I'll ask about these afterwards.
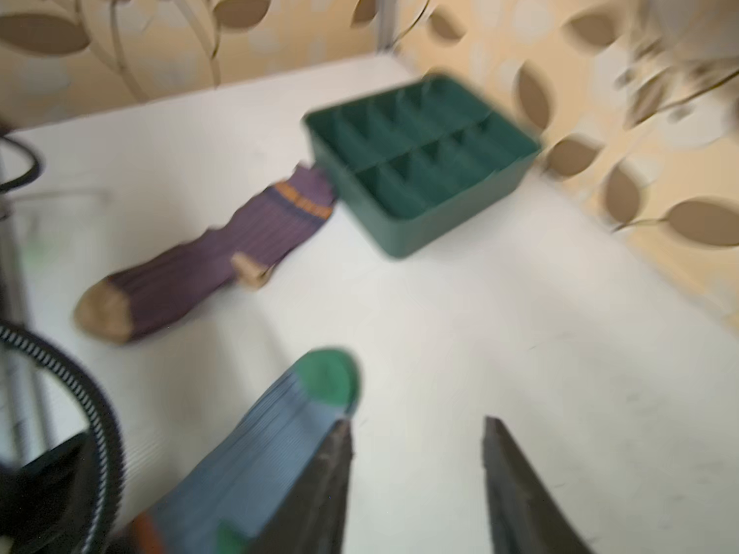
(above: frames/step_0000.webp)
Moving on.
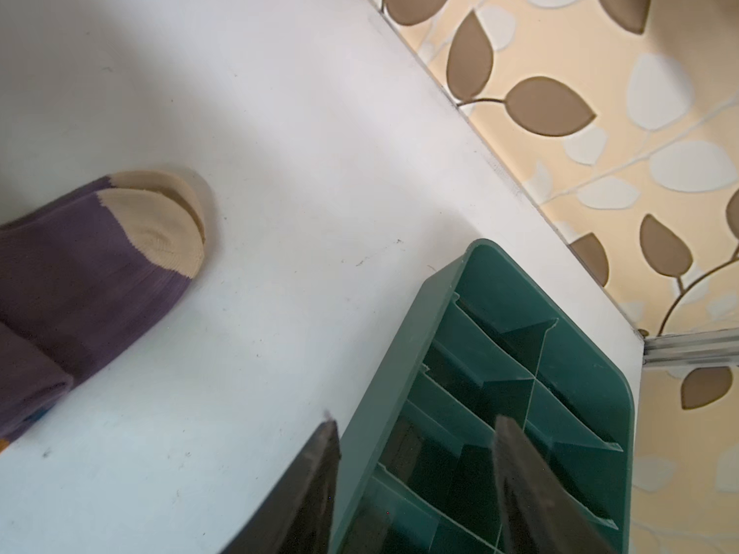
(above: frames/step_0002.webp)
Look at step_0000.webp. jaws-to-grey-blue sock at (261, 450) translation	14.2cm to the left, 20.4cm down and 13.6cm forward
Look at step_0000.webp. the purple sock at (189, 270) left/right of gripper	left
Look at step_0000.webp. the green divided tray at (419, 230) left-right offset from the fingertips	0.8cm to the right
